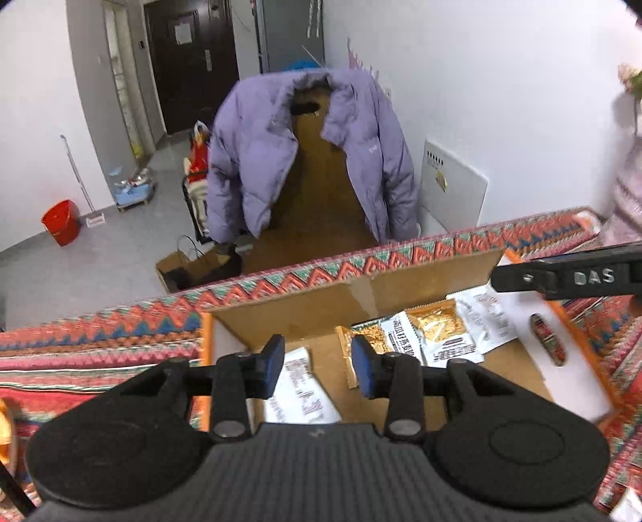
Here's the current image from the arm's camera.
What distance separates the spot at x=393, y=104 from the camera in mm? ~1372 millimeters
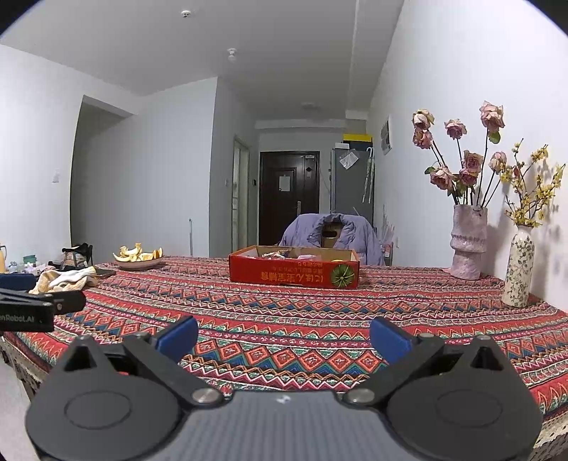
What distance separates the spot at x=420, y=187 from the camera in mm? ~1479 millimeters
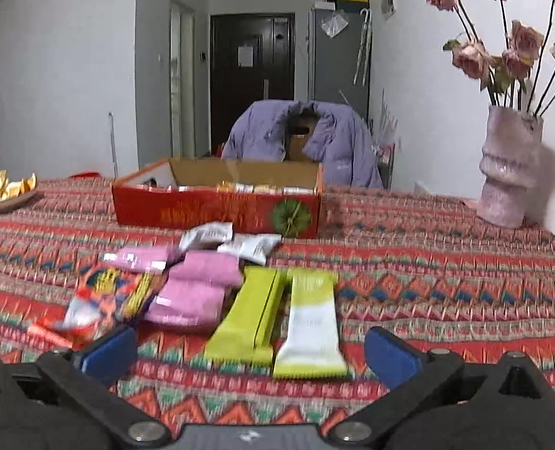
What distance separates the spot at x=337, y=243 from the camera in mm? ~491 millimeters
